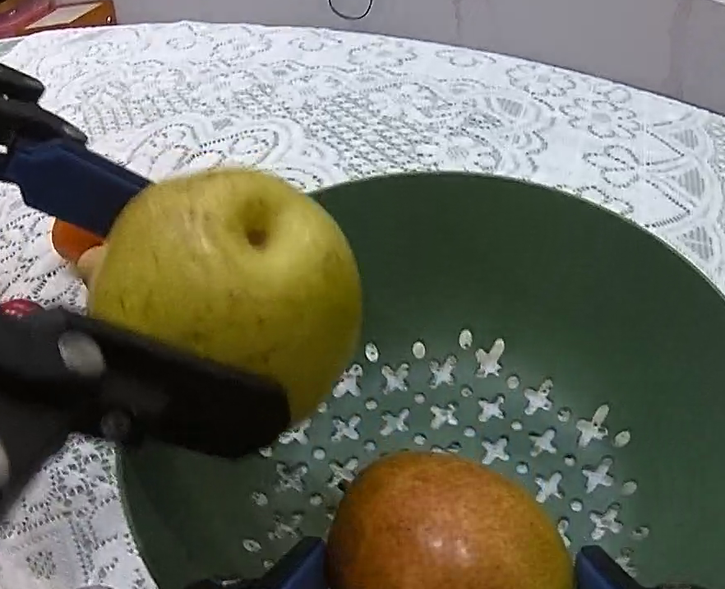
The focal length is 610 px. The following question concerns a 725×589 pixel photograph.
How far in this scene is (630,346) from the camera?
21.9 centimetres

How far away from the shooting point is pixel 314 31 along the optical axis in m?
0.580

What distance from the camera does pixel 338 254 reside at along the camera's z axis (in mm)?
127

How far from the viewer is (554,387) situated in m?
0.253

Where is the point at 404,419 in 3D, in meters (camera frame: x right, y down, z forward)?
(0.017, 0.052, 0.252)

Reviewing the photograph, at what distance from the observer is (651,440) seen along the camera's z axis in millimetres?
211

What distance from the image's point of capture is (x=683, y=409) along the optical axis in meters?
0.194

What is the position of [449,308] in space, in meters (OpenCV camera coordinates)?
(0.037, 0.006, 0.265)

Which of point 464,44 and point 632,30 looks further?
point 464,44

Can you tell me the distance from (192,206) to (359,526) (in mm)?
74

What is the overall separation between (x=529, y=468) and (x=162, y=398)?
17.8cm

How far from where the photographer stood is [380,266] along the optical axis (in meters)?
0.250

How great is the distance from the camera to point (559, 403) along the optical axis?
0.820 feet

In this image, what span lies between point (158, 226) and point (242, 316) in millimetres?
26

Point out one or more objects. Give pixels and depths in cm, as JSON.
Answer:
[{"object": "green colander bowl", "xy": [627, 314], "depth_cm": 21.8}, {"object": "red-orange mango", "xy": [451, 579], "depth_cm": 10.9}]

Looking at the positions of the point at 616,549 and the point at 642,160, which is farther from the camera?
the point at 642,160

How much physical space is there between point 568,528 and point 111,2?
2193 millimetres

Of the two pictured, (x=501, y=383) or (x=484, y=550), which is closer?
(x=484, y=550)
